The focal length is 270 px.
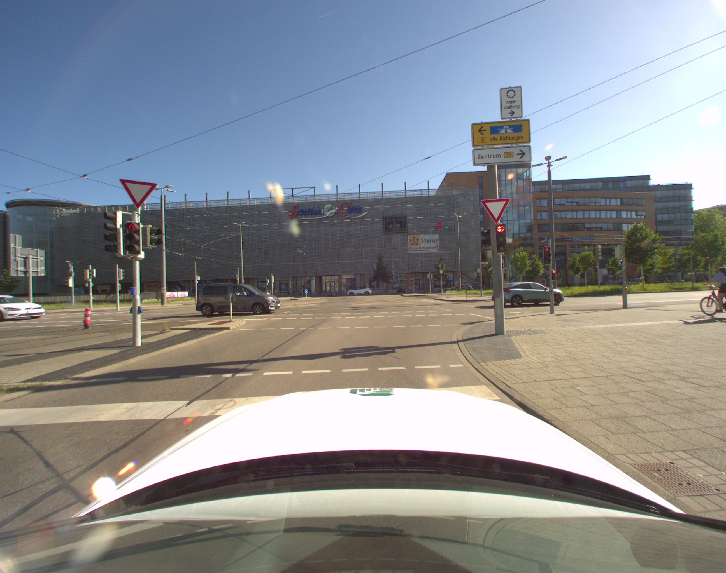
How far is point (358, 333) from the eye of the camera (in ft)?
29.0

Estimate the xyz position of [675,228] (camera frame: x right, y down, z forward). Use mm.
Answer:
(82559, -14889, 72997)

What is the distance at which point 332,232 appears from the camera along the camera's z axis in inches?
2724

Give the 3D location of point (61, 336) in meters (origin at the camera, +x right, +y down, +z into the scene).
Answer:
(-10.44, 1.72, 9.23)

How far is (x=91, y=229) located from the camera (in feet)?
218

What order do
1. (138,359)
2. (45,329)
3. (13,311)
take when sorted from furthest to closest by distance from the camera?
(13,311) → (45,329) → (138,359)

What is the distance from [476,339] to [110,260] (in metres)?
88.4

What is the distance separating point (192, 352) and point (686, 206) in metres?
113

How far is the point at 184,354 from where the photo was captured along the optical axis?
6277mm

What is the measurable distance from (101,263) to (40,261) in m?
58.3

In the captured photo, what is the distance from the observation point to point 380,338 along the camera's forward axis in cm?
799

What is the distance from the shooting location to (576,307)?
15127mm

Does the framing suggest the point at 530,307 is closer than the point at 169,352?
No

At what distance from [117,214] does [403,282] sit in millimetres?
58063

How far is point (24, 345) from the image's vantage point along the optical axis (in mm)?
7605

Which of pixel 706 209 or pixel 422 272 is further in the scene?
pixel 706 209

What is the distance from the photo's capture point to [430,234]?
6207cm

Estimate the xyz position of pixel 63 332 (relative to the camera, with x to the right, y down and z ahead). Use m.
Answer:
(-11.28, 1.74, 10.06)

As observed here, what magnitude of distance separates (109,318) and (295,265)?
4869 centimetres

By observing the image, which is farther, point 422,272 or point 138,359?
point 422,272

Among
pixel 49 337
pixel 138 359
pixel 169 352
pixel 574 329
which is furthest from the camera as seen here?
pixel 49 337

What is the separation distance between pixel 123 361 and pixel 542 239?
78216 mm

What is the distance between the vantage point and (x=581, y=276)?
6689 cm
